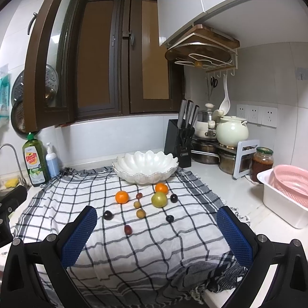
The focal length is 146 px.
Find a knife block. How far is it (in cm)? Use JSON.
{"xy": [180, 144], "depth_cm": 67.3}
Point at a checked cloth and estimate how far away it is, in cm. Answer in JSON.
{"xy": [155, 239], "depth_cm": 31.3}
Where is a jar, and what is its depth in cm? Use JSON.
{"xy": [262, 163], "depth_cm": 48.3}
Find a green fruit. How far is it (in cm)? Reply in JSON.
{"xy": [159, 199], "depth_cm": 41.4}
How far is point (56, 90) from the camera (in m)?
0.500
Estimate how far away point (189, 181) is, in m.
0.578
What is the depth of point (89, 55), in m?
0.634
